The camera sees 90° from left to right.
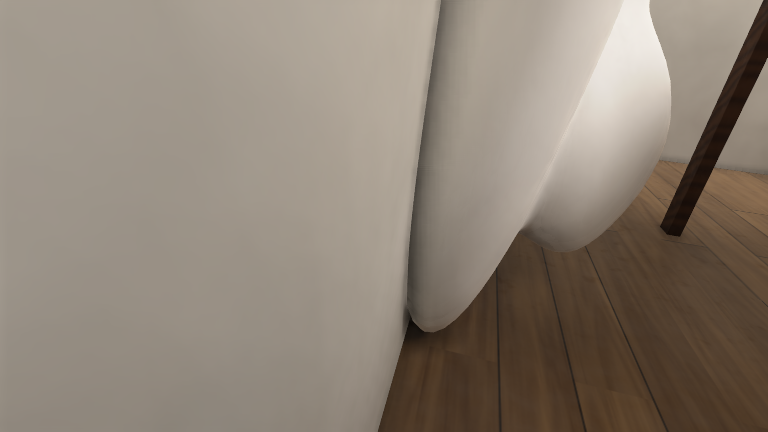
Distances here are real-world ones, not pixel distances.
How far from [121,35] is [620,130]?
0.779 metres

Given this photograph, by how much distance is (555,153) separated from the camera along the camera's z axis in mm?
552

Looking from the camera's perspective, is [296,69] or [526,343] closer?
[296,69]

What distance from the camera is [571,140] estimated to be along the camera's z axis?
63.0 centimetres

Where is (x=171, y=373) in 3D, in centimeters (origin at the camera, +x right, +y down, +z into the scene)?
(-4.9, 3.6, 8.8)

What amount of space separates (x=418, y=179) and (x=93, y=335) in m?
0.418

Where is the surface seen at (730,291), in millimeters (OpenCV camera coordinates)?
(889, 194, 982)

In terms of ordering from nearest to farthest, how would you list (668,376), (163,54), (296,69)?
(163,54)
(296,69)
(668,376)

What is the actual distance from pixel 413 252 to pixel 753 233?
145.7 cm

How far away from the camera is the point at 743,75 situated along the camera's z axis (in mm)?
1031

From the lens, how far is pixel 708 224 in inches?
53.33

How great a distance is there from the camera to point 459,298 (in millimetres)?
606

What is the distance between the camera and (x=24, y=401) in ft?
0.186

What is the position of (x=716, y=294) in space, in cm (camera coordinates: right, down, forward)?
(83.8, 19.8, 96.4)

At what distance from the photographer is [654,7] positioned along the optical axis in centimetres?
181.7

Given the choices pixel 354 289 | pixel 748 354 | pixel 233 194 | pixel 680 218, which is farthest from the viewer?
pixel 680 218

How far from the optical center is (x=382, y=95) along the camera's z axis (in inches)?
9.14

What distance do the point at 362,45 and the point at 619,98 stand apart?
2.135 ft

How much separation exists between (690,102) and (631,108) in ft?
5.654

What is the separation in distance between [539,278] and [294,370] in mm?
911

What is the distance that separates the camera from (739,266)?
3.615 feet

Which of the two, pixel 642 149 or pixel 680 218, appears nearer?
pixel 642 149

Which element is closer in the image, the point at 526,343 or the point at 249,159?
the point at 249,159
